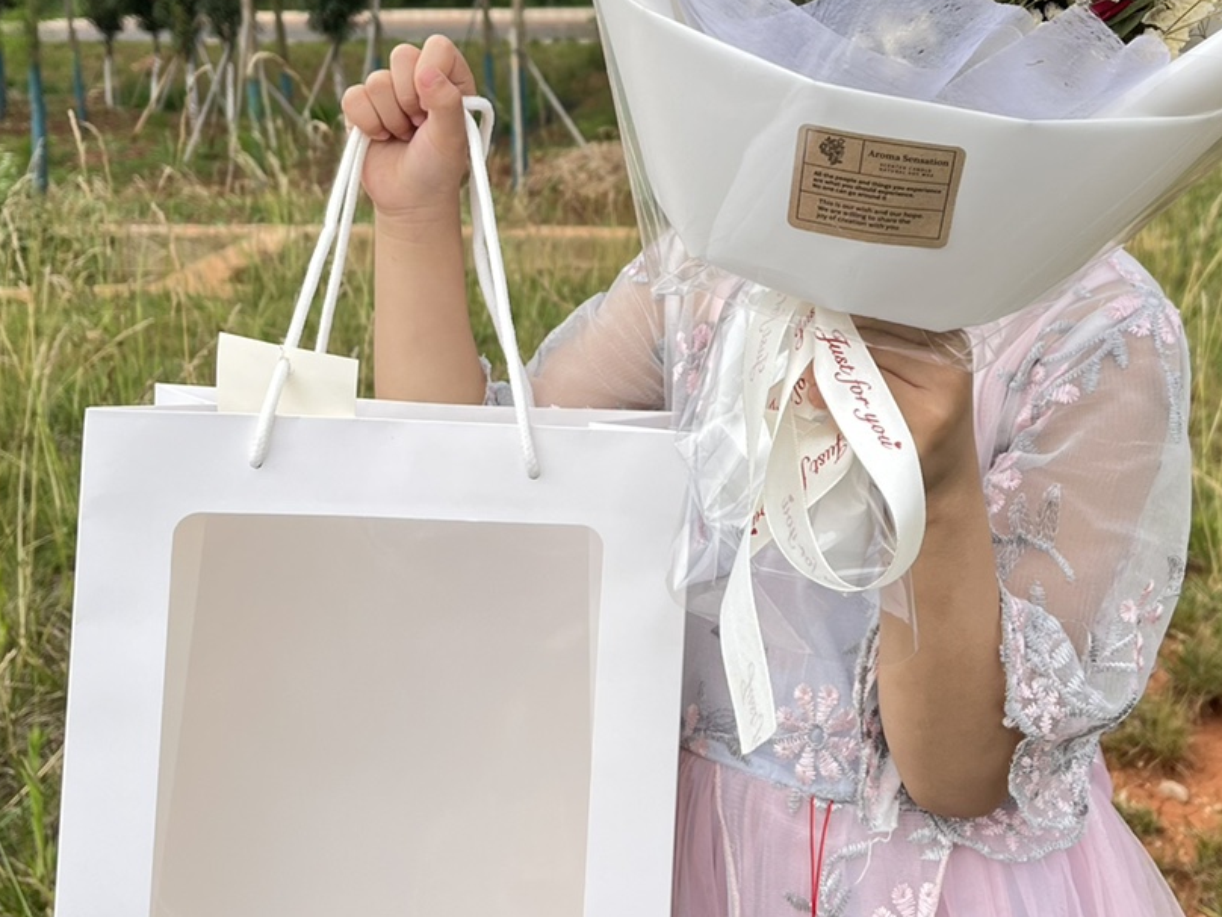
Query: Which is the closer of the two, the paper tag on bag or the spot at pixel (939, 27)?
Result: The spot at pixel (939, 27)
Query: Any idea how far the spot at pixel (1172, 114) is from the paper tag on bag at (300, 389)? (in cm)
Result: 40.8 cm
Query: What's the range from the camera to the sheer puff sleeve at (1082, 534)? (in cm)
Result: 111.3 cm
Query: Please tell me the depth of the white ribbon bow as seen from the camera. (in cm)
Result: 97.1 cm
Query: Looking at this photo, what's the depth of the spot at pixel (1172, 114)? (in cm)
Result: 88.1 cm
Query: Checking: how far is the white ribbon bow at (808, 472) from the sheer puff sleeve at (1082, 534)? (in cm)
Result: 20.5 cm
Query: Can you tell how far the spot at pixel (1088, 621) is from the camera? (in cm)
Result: 111.5 cm
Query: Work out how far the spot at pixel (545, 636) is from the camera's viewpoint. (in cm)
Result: 113.6 cm
